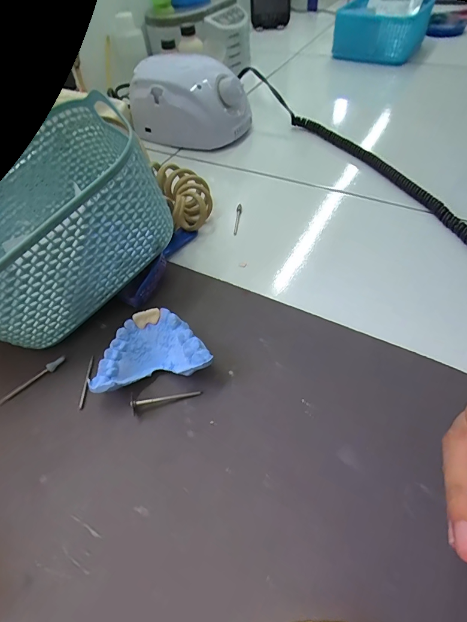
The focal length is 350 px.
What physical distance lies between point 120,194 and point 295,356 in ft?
0.51

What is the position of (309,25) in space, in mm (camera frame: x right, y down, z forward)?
(161, -608, 736)

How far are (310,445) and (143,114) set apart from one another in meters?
0.43

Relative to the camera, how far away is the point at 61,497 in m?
0.20

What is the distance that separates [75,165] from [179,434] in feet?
0.76

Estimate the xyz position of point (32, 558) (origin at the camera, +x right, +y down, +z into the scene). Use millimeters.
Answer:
(-103, 127, 177)

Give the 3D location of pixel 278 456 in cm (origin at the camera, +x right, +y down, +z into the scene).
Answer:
(2.6, 8.4, 20.0)

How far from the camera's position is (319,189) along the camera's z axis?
14.48 inches

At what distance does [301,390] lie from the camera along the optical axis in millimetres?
225

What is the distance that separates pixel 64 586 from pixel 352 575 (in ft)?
0.46

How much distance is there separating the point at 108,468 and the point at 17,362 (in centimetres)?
11.5

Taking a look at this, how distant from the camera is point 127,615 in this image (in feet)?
0.53

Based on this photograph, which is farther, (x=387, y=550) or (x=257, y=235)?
(x=257, y=235)

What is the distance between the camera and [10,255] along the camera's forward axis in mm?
189

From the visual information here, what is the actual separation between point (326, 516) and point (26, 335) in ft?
0.69

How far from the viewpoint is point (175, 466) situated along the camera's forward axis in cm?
20.1

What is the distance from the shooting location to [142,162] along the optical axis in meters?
0.22

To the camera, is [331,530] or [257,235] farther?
[257,235]

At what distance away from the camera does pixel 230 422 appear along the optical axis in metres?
0.21

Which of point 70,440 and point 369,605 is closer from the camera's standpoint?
point 369,605

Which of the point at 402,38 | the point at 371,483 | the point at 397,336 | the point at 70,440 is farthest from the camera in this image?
the point at 402,38

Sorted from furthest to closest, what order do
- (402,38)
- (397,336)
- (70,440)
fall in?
1. (402,38)
2. (397,336)
3. (70,440)

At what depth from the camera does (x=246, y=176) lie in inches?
15.85
